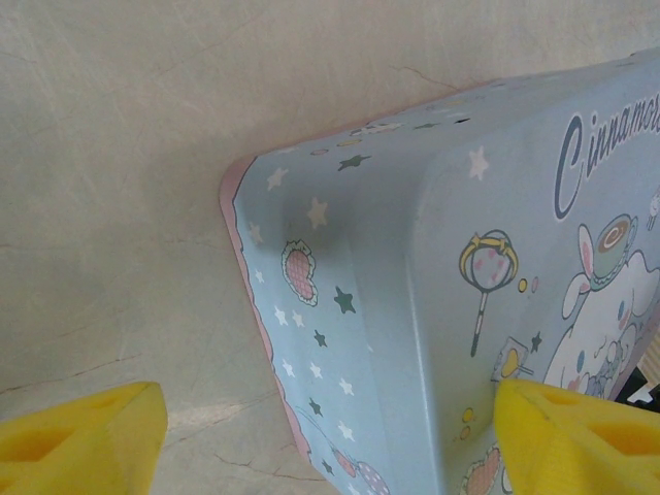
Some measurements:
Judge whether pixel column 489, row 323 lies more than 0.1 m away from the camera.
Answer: Nope
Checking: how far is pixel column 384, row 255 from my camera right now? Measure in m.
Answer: I'd say 0.067 m.
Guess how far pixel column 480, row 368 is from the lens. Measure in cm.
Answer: I'd estimate 8.4 cm.
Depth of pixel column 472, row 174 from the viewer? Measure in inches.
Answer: Estimated at 2.7 in.
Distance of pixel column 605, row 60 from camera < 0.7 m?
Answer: Yep
